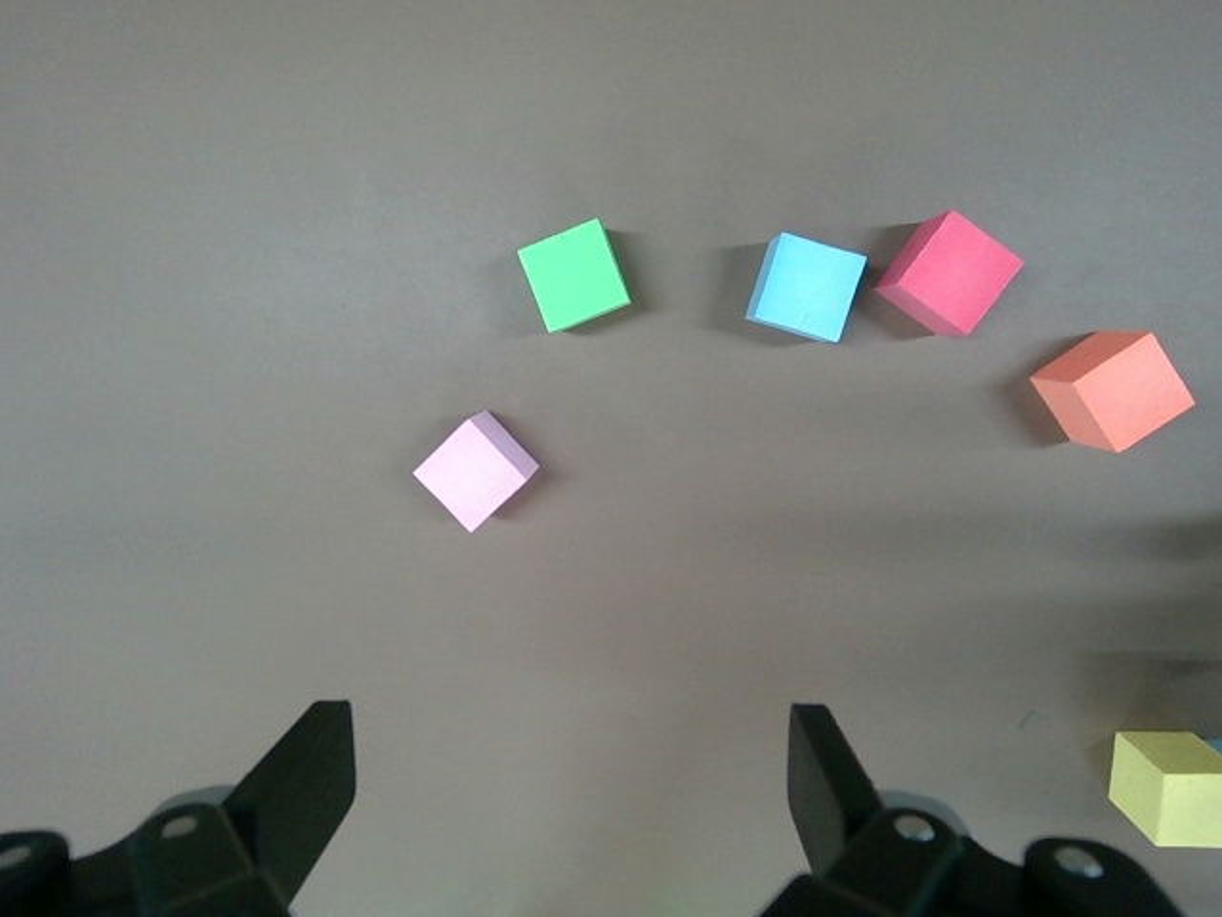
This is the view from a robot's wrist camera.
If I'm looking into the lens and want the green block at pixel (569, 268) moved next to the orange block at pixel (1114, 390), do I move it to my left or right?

left

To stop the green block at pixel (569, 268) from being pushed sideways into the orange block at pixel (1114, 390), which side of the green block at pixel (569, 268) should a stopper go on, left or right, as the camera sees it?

right

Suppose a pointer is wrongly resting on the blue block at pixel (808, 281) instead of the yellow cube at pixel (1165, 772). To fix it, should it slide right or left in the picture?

right

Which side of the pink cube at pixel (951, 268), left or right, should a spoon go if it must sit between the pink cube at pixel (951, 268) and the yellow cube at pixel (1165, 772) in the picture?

right

